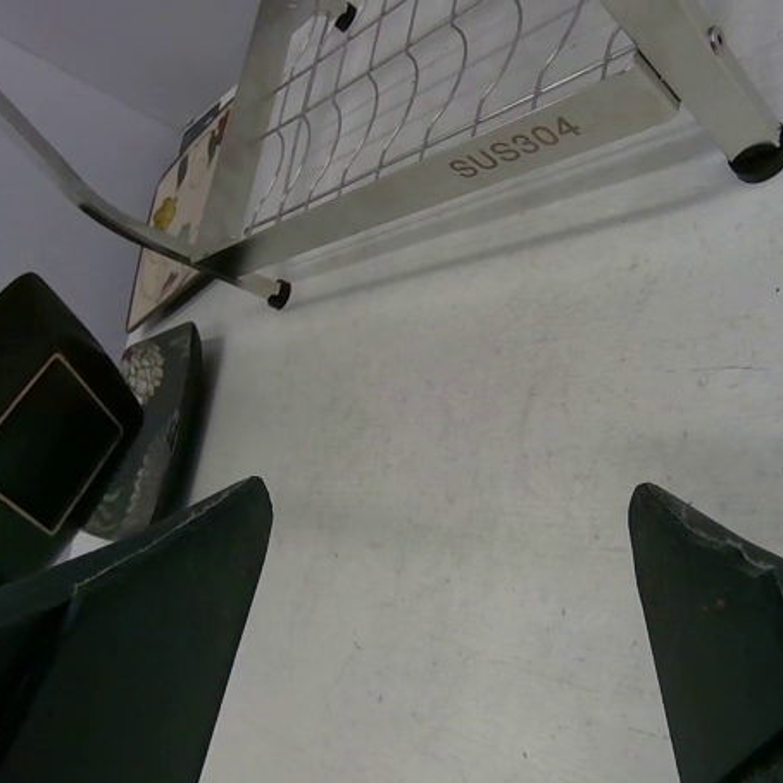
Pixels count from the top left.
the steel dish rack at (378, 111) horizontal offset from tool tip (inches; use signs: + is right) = -2.7
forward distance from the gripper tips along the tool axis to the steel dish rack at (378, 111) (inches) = 16.1
